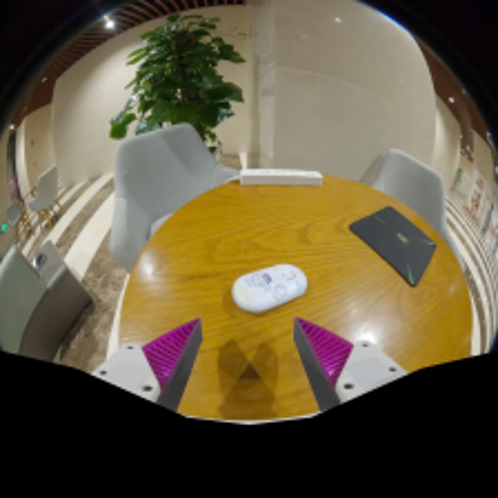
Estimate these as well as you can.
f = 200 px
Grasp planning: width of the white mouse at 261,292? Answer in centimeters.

Probably around 5.1 cm.

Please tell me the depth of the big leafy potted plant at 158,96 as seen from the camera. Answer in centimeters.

Approximately 91.8 cm.

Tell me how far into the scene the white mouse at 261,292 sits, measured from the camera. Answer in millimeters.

Estimated at 243 mm.

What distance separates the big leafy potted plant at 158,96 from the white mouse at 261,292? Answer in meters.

roughly 1.457 m

